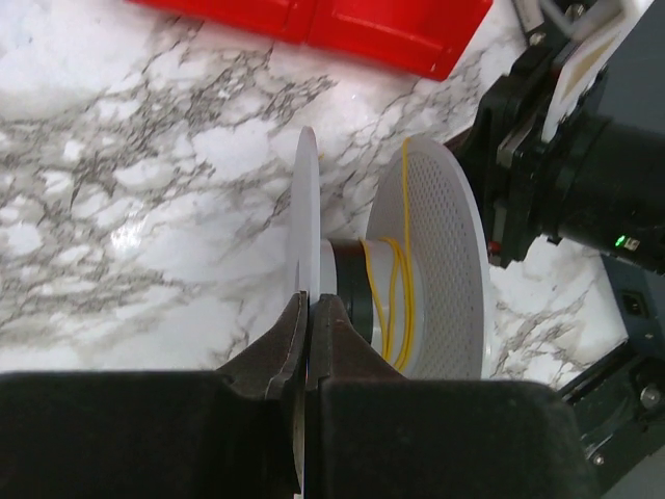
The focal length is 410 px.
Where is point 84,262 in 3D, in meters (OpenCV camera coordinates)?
(-0.178, 0.006, 0.287)

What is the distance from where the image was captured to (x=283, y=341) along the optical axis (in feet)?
0.318

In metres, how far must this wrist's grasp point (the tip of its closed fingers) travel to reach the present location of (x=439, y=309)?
0.075

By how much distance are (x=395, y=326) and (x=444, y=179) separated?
0.255ft

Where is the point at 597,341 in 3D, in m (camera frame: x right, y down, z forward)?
(0.295, 0.098, 0.452)

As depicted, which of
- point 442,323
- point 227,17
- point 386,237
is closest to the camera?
point 442,323

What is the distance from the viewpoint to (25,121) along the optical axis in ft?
0.884

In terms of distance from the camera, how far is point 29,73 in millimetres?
268

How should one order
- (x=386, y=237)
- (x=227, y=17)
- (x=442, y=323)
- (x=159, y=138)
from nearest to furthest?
(x=442, y=323) → (x=386, y=237) → (x=227, y=17) → (x=159, y=138)

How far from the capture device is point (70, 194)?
281 millimetres

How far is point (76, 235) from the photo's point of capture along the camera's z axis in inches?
11.18

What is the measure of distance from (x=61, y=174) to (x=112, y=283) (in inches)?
3.25

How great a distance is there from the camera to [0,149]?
0.267 meters

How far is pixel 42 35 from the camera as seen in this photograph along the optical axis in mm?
269

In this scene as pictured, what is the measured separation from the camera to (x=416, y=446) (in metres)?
0.030

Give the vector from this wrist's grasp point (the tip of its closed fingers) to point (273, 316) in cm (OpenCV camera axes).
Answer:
(-4.4, 3.2, 18.4)

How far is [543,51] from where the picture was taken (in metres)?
0.180

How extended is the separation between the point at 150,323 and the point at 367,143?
8.88 inches

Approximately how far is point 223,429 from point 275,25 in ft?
0.989

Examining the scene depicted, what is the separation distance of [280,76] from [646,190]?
0.849ft

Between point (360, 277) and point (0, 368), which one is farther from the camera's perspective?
point (0, 368)

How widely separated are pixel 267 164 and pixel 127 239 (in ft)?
0.387

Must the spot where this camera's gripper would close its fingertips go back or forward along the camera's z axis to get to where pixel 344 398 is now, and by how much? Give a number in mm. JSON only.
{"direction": "back", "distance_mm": 116}

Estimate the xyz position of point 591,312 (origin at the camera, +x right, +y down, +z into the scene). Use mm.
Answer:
(283, 64, 446)

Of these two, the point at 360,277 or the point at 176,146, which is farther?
the point at 176,146

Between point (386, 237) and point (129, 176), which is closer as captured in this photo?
point (386, 237)

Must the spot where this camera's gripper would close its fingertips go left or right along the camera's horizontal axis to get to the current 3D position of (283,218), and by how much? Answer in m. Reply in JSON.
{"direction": "left", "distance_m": 0.036}
